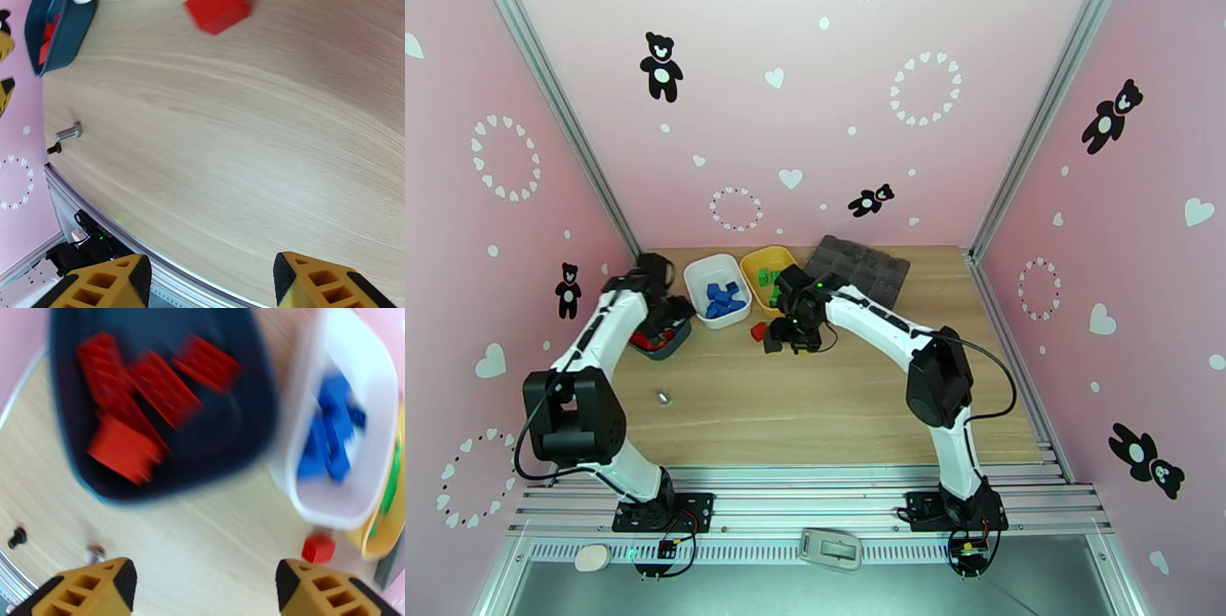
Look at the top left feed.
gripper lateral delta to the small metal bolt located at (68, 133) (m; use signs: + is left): 0.23
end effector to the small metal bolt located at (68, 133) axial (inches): 9
